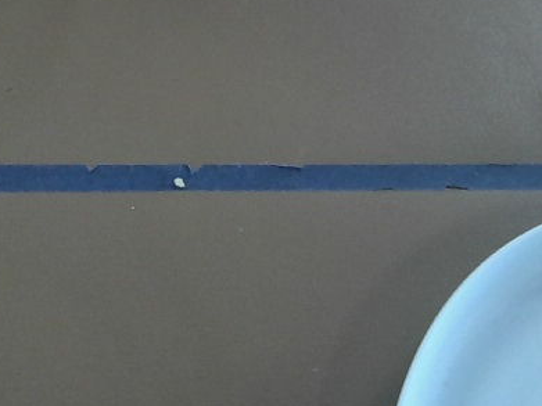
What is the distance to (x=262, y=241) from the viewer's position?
0.670 feet

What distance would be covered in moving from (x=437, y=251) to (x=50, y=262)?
0.120m

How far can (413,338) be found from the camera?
194 mm

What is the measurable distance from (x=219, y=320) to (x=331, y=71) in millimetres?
100

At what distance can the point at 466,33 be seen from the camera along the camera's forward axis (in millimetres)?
245

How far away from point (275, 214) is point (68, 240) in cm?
6.4

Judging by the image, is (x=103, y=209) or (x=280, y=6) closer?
(x=103, y=209)

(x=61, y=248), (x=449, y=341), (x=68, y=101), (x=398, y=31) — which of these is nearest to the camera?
(x=449, y=341)

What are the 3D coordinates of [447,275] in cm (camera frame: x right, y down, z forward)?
(5.6, 2.3, 20.3)

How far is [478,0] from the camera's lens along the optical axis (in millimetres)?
253

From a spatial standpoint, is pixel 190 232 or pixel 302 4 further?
pixel 302 4

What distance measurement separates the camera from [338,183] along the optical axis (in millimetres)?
215

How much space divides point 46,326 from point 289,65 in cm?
12.0

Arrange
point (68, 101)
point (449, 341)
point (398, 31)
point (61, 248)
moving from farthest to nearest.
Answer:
point (398, 31), point (68, 101), point (61, 248), point (449, 341)

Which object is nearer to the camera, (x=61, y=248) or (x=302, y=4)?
(x=61, y=248)

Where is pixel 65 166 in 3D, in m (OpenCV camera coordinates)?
(-0.066, -0.012, 0.211)

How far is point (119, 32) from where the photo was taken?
235mm

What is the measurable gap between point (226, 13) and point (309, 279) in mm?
108

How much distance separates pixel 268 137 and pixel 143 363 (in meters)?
0.083

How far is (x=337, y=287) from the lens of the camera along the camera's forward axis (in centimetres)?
19.9

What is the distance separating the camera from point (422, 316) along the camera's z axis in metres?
0.197

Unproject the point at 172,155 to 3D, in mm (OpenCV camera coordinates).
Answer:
(-33, -16, 215)

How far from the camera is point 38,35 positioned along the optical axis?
232 millimetres
